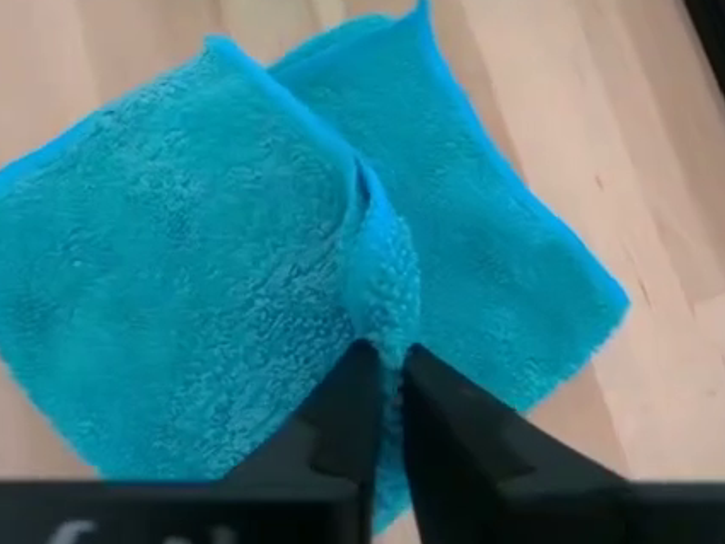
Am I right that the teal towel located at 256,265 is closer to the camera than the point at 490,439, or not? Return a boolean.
False

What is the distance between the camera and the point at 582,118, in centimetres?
Its depth is about 22.2 centimetres.

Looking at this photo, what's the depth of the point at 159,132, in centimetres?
Roughly 16.2 centimetres from the viewpoint.

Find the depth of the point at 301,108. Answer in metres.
About 0.161 metres from the camera.

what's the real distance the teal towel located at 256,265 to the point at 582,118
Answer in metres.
0.146 metres or so.

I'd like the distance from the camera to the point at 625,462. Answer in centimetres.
20.1 centimetres or so.

